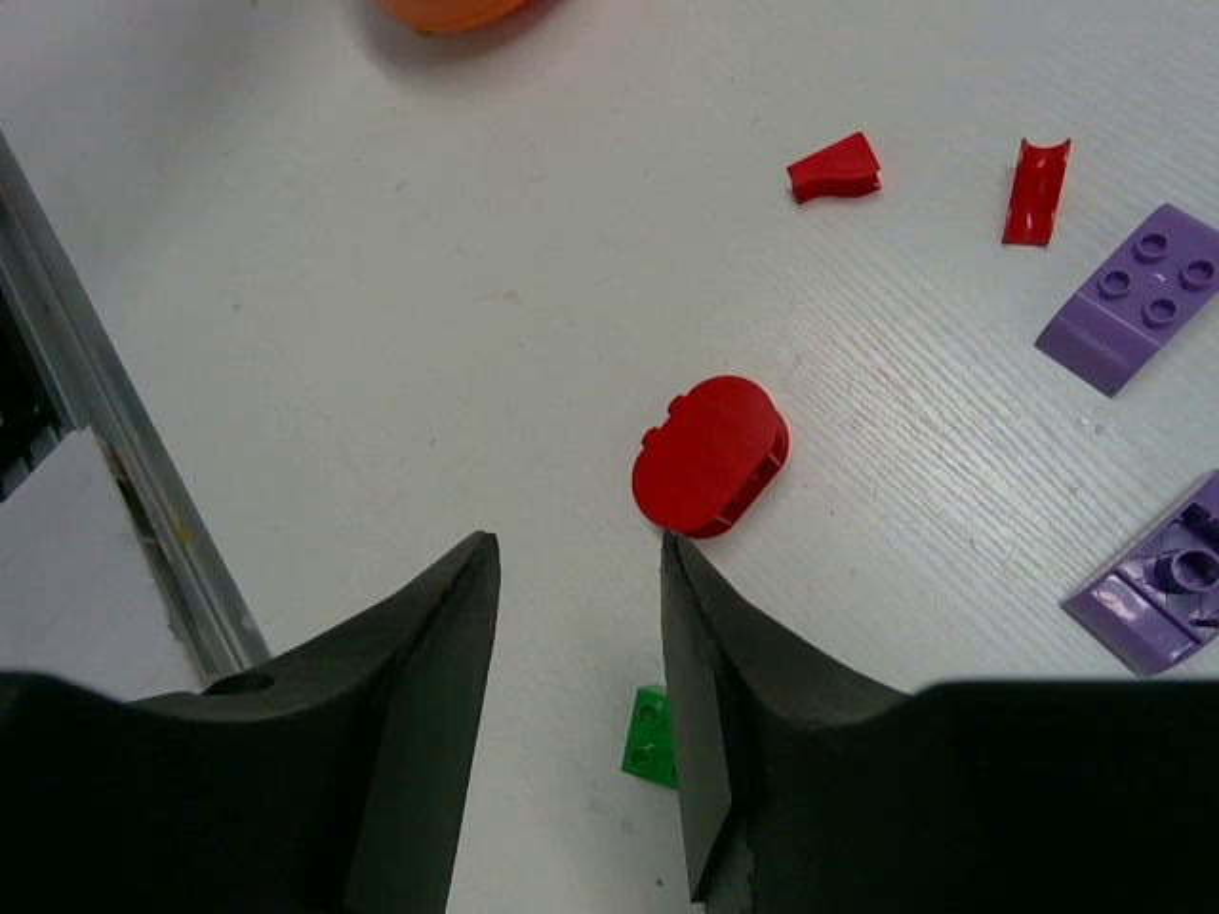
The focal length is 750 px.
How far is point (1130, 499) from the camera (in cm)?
24.9
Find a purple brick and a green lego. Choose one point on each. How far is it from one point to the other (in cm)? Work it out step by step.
Purple brick: pixel (1145, 294), depth ≈ 24.1 cm
Green lego: pixel (650, 760), depth ≈ 27.0 cm
Difference in the image plane ≈ 22.9 cm
Depth difference = 27.0 - 24.1 = 2.9 cm
Total distance = sqrt(difference in the image plane^2 + depth difference^2) = sqrt(22.9^2 + 2.9^2) = 23.1 cm
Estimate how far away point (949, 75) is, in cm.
29.8
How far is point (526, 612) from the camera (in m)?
0.32
